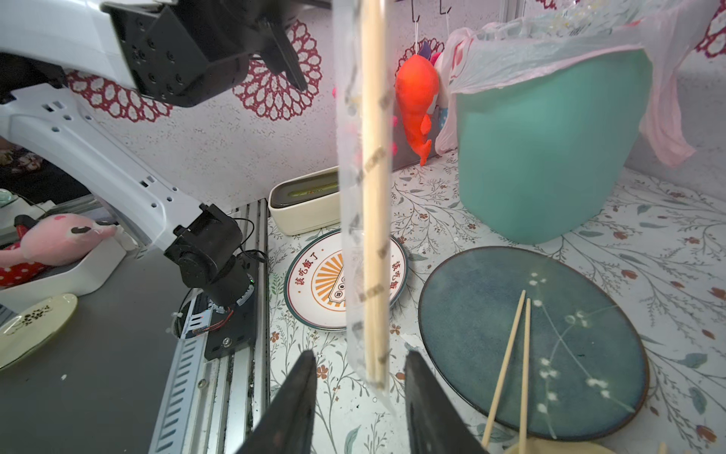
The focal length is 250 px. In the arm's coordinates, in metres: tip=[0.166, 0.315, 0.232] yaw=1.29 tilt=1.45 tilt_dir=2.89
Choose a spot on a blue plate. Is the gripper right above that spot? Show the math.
Blue plate: pixel (490, 307)
Where the gripper would land: (366, 379)
Gap right in the picture ≈ 0.127 m
Gap up in the picture ≈ 0.164 m
Picture right, in the arm's axes = (cos(yaw), sin(yaw)) = (cos(1.29), sin(1.29)) = (0.277, 0.961)
Picture up, in the arm's axes = (-sin(yaw), cos(yaw)) = (-0.961, 0.277)
Move = gap right × picture right + gap up × picture up = 0.127 × (0.277, 0.961) + 0.164 × (-0.961, 0.277) = (-0.122, 0.167) m
New position = tip + move = (0.166, 0.315) + (-0.122, 0.167) = (0.044, 0.482) m
Distance to move = √((-0.122)² + 0.167²) = 0.207 m
Lined up (within 0.02 m)? 0.207 ≥ 0.02, so no
